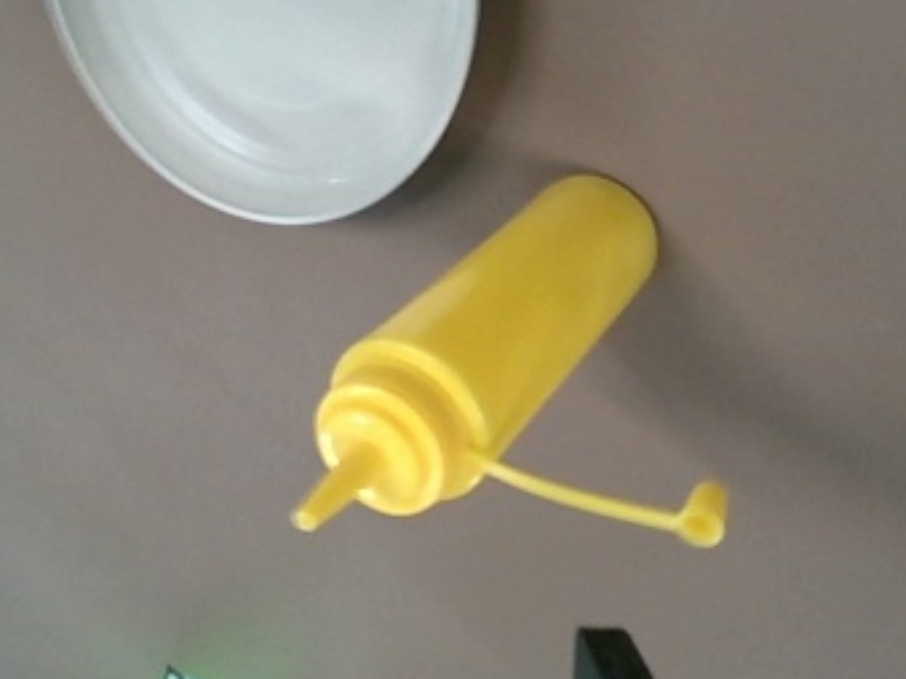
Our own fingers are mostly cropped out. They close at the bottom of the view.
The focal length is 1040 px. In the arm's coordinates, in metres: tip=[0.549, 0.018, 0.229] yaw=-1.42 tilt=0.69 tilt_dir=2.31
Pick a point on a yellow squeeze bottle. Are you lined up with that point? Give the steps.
Yellow squeeze bottle: pixel (423, 415)
Spot straight below the gripper: (709, 183)
Offset right in the image ≈ -0.021 m
Offset up in the image ≈ -0.010 m
Image right, in the arm's axes = (cos(yaw), sin(yaw)) = (cos(-1.42), sin(-1.42)) = (0.150, -0.989)
Image up, in the arm's axes = (-sin(yaw), cos(yaw)) = (0.989, 0.150)
Move = offset right × image right + offset up × image up = -0.021 × (0.150, -0.989) + (-0.010) × (0.989, 0.150) = (-0.013, 0.019) m
Target = tip + move = (0.549, 0.018) + (-0.013, 0.019) = (0.536, 0.037) m
Length of the move = √((-0.013)² + 0.019²) = 0.023 m
Lined up (within 0.02 m)? 0.023 ≥ 0.02, so no
